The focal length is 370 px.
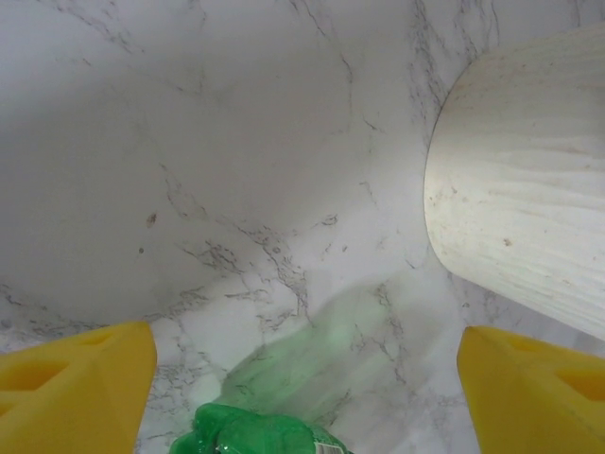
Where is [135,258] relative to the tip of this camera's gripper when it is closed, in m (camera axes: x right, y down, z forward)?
(-0.083, -0.013, 0.088)

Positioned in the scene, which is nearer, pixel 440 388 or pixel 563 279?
pixel 563 279

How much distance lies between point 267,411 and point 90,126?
0.212 meters

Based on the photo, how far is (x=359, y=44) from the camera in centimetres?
23.3

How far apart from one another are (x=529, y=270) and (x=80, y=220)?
0.270 metres

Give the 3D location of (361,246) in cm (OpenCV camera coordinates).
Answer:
(4.5, 1.6, 27.6)

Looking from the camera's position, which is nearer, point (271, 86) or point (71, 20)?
point (71, 20)

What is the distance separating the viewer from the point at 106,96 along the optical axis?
0.160 m

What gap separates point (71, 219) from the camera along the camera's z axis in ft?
0.535

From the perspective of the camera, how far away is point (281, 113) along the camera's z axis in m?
0.212

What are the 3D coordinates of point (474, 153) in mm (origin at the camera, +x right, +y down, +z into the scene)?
(122, -51, 261)

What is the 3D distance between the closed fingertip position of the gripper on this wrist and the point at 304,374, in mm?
195

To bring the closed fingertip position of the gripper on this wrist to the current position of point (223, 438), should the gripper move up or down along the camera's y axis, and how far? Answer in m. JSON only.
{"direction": "down", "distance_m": 0.081}

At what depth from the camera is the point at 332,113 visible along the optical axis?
0.233 meters

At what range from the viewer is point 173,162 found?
18.4cm

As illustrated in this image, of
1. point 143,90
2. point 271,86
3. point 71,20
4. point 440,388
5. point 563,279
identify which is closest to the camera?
point 71,20

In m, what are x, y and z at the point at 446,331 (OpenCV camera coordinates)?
(0.150, 0.109, 0.379)

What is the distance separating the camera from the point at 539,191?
22.4cm

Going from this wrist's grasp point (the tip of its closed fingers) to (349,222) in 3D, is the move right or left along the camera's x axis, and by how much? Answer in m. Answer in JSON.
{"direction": "right", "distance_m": 0.033}

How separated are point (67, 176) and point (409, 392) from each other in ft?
1.140

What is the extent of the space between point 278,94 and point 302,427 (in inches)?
8.03

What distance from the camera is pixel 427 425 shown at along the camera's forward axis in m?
0.403

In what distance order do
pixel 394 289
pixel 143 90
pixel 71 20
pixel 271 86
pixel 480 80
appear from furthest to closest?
pixel 394 289 > pixel 480 80 > pixel 271 86 > pixel 143 90 > pixel 71 20

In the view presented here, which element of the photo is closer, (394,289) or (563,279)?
(563,279)

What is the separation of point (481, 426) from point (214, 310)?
0.158 meters

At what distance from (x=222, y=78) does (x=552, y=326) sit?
618 millimetres

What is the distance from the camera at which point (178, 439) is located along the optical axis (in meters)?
0.210
